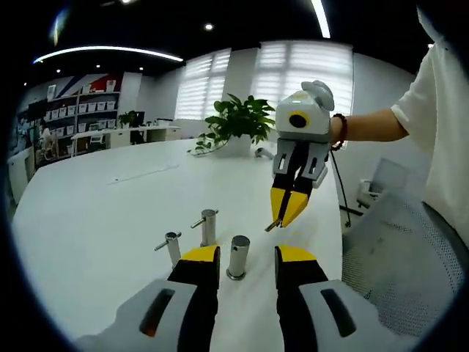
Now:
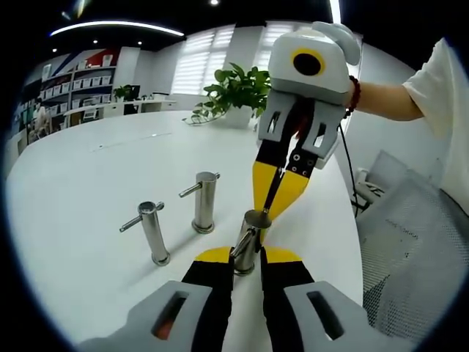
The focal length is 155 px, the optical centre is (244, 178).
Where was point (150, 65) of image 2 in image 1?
[153, 91]
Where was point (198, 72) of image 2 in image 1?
[200, 98]
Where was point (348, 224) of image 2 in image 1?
[334, 240]
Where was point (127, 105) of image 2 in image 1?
[133, 132]
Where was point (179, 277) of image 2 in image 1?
hidden
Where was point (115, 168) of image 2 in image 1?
[134, 201]
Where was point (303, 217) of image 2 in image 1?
[291, 237]
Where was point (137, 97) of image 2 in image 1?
[142, 123]
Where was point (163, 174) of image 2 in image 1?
[176, 207]
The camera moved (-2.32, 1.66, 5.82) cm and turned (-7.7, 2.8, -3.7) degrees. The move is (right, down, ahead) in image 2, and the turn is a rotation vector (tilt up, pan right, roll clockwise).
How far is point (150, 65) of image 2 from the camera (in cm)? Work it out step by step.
Match in image 1: (153, 91)
Lens distortion: too large to triangulate
Depth ≈ 336.1 cm
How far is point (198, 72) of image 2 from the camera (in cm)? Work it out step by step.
Match in image 1: (200, 98)
Lens distortion: too large to triangulate
Depth ≈ 280.8 cm
